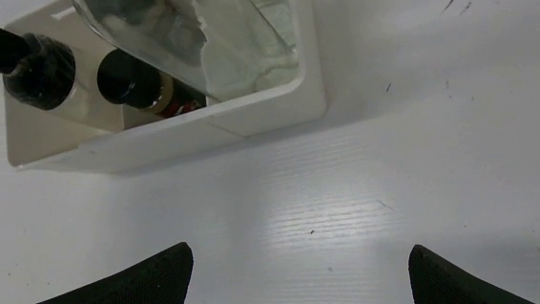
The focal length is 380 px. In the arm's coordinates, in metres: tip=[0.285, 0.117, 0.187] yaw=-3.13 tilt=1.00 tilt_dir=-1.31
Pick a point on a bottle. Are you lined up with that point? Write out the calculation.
Bottle: pixel (50, 76)
Where the gripper would land if it went straight down: (384, 243)
Error right in the image ≈ -0.238 m
Error up in the image ≈ 0.132 m
Image right, in the arm's axes = (cos(yaw), sin(yaw)) = (cos(-3.13), sin(-3.13)) = (-1.000, -0.012)
Image up, in the arm's axes = (-sin(yaw), cos(yaw)) = (0.012, -1.000)
Move = error right × image right + error up × image up = -0.238 × (-1.000, -0.012) + 0.132 × (0.012, -1.000) = (0.240, -0.129) m
Goal = tip + move = (0.285, 0.117) + (0.240, -0.129) = (0.525, -0.012) m
Distance to move = √(0.240² + (-0.129)²) = 0.272 m
Lined up (within 0.02 m)? 0.272 ≥ 0.02, so no
